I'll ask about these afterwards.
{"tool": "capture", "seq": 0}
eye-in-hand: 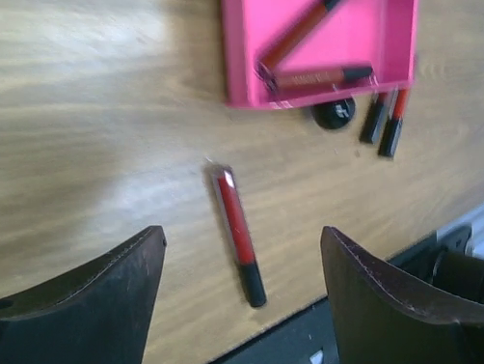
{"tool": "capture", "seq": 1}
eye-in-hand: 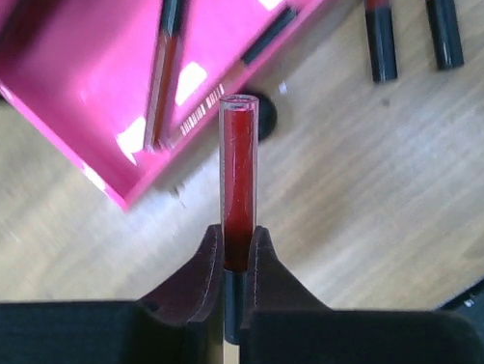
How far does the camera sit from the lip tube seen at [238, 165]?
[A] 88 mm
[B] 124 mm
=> B
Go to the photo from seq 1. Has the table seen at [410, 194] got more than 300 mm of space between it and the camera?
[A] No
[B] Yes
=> A
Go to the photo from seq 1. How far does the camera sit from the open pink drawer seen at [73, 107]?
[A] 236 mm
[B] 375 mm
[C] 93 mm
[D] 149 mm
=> A
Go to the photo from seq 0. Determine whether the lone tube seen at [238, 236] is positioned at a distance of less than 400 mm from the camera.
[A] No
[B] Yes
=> B
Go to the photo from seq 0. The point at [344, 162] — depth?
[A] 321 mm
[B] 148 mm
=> A
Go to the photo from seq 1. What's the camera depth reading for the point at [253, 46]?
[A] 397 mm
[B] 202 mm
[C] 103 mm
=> B
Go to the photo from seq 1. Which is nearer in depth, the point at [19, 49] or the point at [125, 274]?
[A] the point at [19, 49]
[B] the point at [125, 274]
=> A
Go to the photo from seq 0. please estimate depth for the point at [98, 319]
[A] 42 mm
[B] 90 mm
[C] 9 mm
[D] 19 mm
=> B
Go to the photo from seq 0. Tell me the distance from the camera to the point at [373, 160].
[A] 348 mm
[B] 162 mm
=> A
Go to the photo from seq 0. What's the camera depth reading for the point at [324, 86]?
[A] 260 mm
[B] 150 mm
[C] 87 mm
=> A
